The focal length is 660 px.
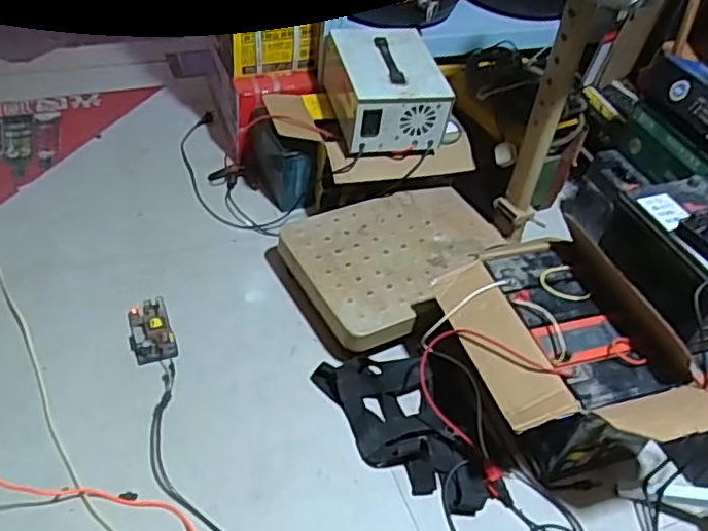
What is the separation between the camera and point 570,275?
1094 millimetres

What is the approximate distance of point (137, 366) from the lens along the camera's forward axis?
1.109 metres

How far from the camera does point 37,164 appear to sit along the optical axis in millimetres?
1460

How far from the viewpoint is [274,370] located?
113.6cm

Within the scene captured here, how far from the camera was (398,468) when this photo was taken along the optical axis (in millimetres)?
1031

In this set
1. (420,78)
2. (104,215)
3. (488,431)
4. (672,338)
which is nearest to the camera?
(672,338)

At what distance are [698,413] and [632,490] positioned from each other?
0.213 m

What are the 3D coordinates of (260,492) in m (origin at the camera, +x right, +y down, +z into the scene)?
(-0.139, 0.338, 0.977)

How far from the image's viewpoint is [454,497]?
3.301 ft

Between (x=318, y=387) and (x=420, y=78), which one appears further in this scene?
(x=420, y=78)

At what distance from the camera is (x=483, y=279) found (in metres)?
1.071

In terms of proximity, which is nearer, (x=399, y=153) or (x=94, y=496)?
(x=94, y=496)

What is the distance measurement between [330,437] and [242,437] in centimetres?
14.0

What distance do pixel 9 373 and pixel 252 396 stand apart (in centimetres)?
40.5

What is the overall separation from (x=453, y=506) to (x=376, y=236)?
509 mm

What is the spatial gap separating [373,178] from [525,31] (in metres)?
0.486

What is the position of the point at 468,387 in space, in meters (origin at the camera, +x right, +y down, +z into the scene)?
(0.188, 0.201, 1.089)

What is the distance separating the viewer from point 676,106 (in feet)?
3.951

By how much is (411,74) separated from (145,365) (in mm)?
718

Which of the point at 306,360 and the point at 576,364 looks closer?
the point at 576,364

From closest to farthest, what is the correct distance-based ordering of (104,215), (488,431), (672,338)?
(672,338) < (488,431) < (104,215)

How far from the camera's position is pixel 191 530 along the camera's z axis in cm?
92.6

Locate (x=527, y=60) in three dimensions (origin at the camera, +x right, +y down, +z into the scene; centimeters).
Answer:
(38.1, -45.2, 146.1)
